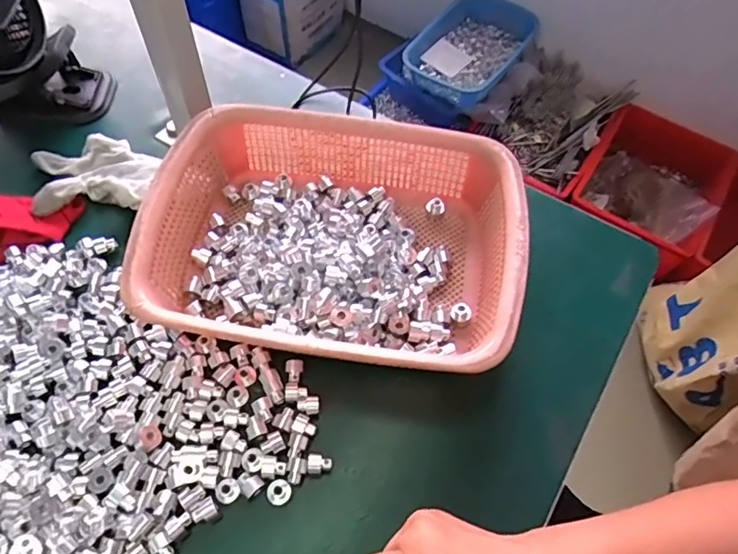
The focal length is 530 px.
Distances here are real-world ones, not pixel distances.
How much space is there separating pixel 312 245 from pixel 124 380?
18.2 cm

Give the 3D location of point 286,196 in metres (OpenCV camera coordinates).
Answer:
(-0.077, -0.076, 0.503)

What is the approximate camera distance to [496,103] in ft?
4.223

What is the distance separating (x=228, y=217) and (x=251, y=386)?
163 mm

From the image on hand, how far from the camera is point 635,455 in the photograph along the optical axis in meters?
1.445

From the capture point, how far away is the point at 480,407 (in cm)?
43.5

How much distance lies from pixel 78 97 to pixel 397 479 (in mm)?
506

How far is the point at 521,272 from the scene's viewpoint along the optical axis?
1.299 ft

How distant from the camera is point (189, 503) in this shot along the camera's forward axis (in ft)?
1.223

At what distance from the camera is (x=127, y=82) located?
0.589 m

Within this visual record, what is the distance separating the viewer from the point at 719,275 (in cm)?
107.0

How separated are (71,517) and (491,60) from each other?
4.151 ft

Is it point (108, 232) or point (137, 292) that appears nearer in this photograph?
point (137, 292)

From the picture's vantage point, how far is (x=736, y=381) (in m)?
0.986

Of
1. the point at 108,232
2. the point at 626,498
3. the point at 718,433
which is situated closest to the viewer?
the point at 108,232

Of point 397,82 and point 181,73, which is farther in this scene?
point 397,82

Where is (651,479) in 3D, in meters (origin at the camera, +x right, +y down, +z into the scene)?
(0.759, 0.544, 1.437)

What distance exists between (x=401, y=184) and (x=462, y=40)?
3.231ft

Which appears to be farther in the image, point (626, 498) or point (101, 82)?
point (626, 498)

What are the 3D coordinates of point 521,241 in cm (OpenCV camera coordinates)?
(11.7, -2.7, 41.0)

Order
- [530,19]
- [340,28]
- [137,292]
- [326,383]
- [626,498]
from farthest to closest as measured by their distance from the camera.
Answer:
[340,28] → [626,498] → [530,19] → [326,383] → [137,292]

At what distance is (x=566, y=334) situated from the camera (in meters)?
0.471

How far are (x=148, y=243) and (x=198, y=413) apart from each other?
5.34 inches
